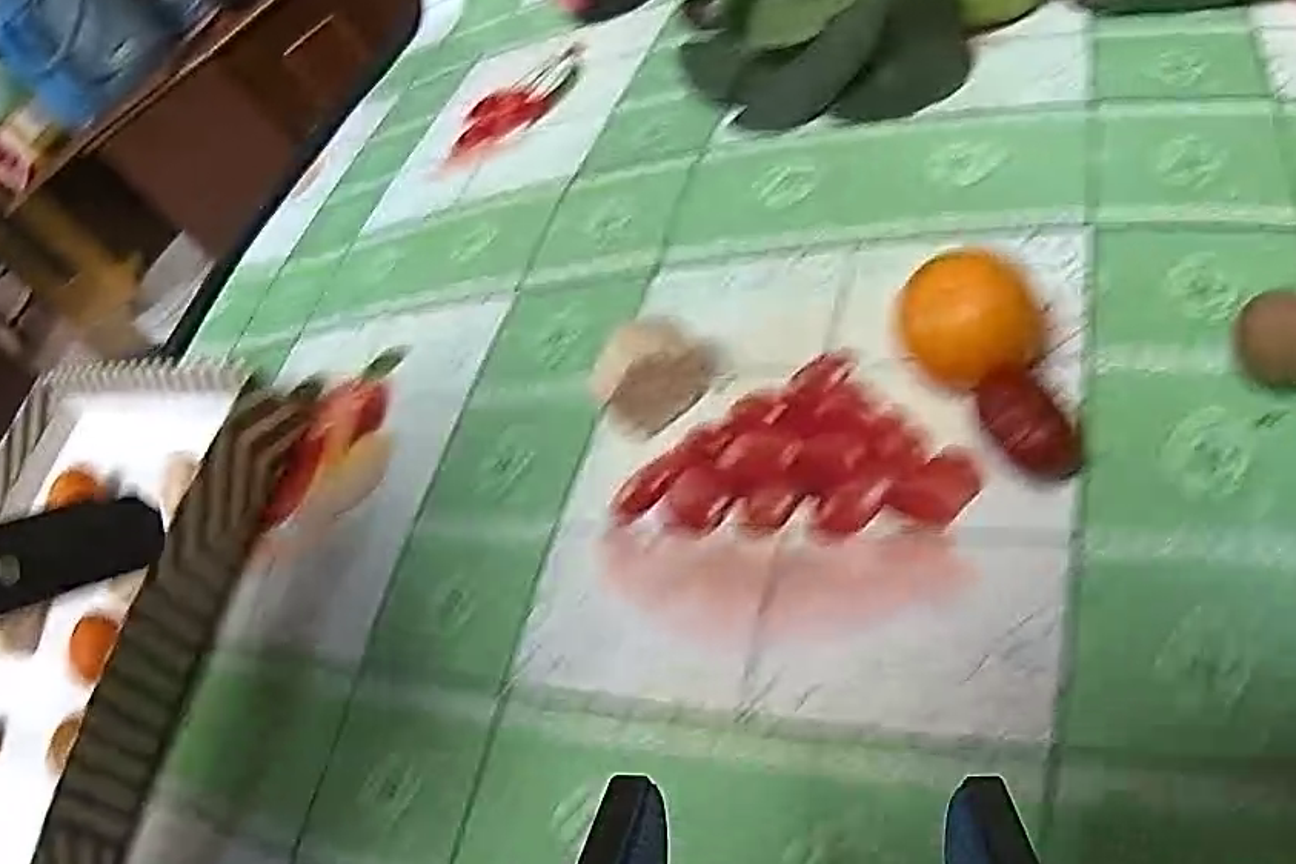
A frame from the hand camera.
Q: Between the brown round fruit at (1282, 331) and the image centre, which has the smaller pixel x-coordinate, the centre or the object?
A: the centre
Q: Turn this picture upside down. Is the orange at (966, 317) then on the right or left of the brown round fruit at (1282, 331)?
A: right
